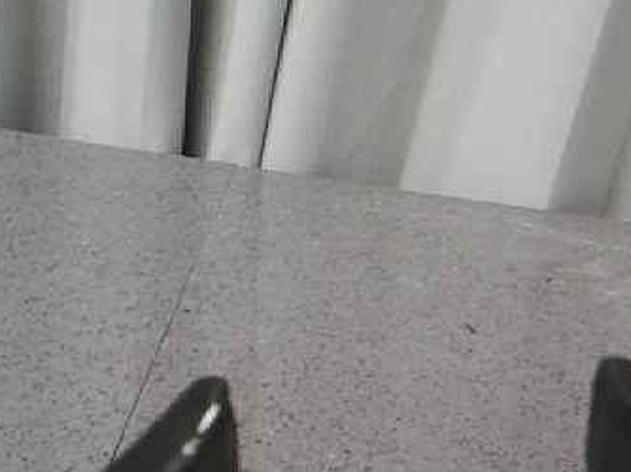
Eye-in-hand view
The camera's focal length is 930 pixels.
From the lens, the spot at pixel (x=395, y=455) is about 43.9 cm away.
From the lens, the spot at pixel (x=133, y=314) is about 51.7 cm away.
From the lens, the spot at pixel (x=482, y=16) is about 69.2 cm away.
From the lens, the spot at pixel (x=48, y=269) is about 54.8 cm away.
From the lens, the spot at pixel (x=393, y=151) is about 75.6 cm away.
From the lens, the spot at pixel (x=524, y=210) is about 70.9 cm away.
